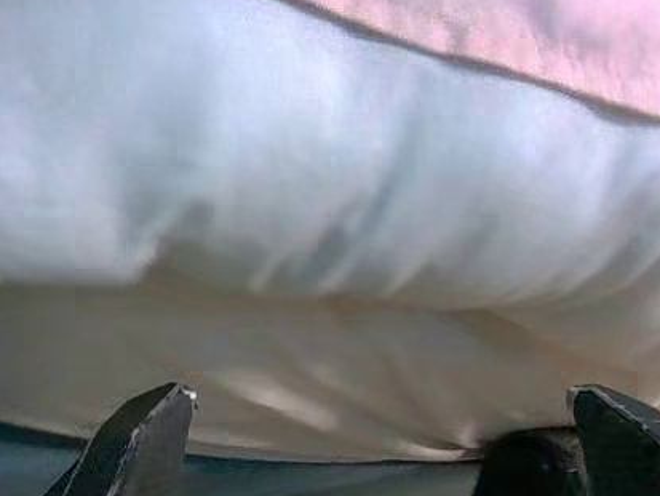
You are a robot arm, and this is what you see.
From where the picture was taken, the point at 598,168 is about 20 cm away.
The 3D distance between the point at 333,285 and the point at 598,168 comes to 9 cm.
The camera sees the point at 624,253 at a depth of 22 cm.
The point at 333,285 sits deeper in the scene than the point at 288,15, by 6 cm.
The point at 547,47 is farther from the camera than the point at 277,92 by 3 cm.
